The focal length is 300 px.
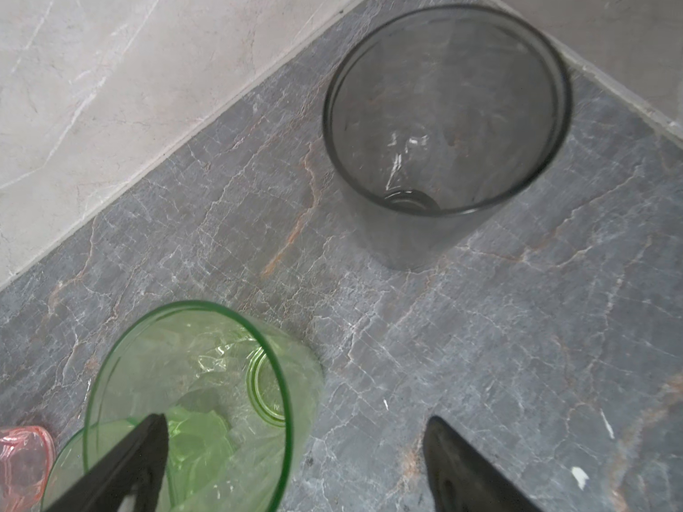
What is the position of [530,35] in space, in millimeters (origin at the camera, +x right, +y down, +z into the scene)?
(65, -73, 119)

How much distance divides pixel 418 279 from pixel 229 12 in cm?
27.4

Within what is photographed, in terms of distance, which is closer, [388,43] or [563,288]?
[388,43]

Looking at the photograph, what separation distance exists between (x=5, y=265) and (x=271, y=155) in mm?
323

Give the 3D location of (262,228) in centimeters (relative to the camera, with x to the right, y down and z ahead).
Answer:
(-7.3, -2.3, 26.5)

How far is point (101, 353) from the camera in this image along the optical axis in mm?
253

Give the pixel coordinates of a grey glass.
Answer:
[447,113]

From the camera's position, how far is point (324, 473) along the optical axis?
0.215 meters

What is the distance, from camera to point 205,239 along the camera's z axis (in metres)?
0.269

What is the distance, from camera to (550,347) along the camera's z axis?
0.223 metres

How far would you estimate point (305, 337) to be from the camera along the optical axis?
23.9cm

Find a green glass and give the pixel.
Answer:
(186, 360)

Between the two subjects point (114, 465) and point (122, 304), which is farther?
point (122, 304)

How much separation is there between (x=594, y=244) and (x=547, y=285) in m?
0.041

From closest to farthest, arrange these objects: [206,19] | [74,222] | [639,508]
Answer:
[639,508] → [206,19] → [74,222]

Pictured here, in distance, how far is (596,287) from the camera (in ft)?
0.752

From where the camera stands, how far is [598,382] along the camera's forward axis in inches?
8.50

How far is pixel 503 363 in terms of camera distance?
0.731 feet

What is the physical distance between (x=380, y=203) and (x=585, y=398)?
0.654 ft
